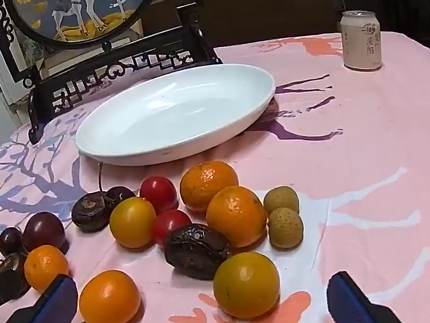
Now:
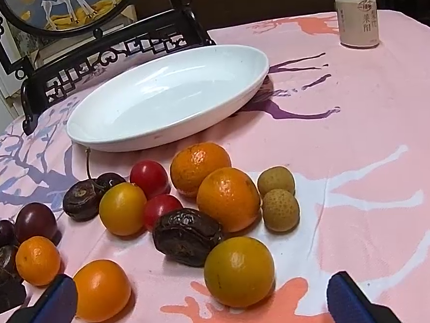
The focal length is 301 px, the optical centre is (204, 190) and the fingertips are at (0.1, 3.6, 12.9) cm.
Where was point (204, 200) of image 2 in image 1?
[213, 216]
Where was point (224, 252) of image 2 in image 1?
[233, 266]
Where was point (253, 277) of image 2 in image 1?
[260, 289]
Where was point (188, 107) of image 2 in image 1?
[196, 124]
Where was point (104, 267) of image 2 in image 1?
[115, 277]
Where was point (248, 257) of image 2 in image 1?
[256, 271]
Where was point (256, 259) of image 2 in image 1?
[263, 272]
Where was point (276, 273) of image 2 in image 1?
[280, 287]
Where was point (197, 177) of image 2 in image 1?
[207, 194]
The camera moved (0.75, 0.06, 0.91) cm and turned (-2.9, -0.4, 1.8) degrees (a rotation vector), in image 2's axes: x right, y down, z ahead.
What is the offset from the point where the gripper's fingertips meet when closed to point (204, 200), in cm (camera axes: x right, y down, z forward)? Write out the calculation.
In image 1: (213, 216)
Lens distortion: small
Without the rotation = (213, 216) rotated by (2.9, 0.4, -1.8) degrees = (216, 200)
Shift in x = 216 - 204 = 12 px
Pixels from centre = 216 - 204 = 12 px
Depth = (focal length * move right - pixels from centre * move ahead) / shift = (301 * 0.75 - 12 * 0.91) / 12 = (225.75 - 10.92) / 12 = 214.83 / 12 = 17.9 cm
Right of the camera = (x - centre x) * depth / focal length = (204 - 204) * 17.9 / 301 = 0.0 cm
Down from the camera = (y - centre y) * depth / focal length = (200 - 190) * 17.9 / 301 = 0.6 cm
From the fingertips = (right, down, depth) - fingertips = (0.0, 0.6, 17.9) - (0.1, 3.6, 12.9) = (-0.1, -3.0, 5.0) cm
Between the fingers? no
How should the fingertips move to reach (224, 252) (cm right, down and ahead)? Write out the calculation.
In image 1: (233, 266)
Lens distortion: small
Without the rotation = (233, 266) rotated by (2.9, 0.4, -1.8) degrees = (237, 249)
Shift in x = 237 - 224 = 13 px
Pixels from centre = 237 - 204 = 33 px
Depth = (focal length * move right - pixels from centre * move ahead) / shift = (301 * 0.75 - 33 * 0.91) / 13 = (225.75 - 30.03) / 13 = 195.72 / 13 = 15.1 cm
Right of the camera = (x - centre x) * depth / focal length = (224 - 204) * 15.1 / 301 = 1.0 cm
Down from the camera = (y - centre y) * depth / focal length = (252 - 190) * 15.1 / 301 = 3.1 cm
From the fingertips = (right, down, depth) - fingertips = (1.0, 3.1, 15.1) - (0.1, 3.6, 12.9) = (0.9, -0.5, 2.2) cm
Between the fingers? no
